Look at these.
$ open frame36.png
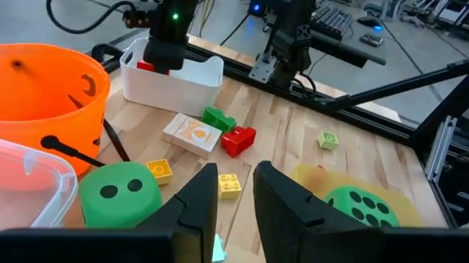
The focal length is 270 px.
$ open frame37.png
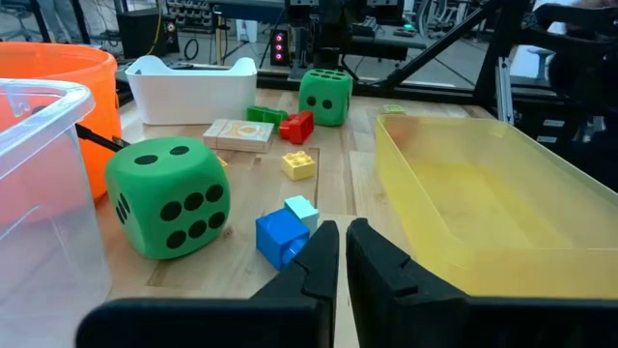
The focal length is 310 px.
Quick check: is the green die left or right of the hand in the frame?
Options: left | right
left
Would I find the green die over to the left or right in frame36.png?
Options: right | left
right
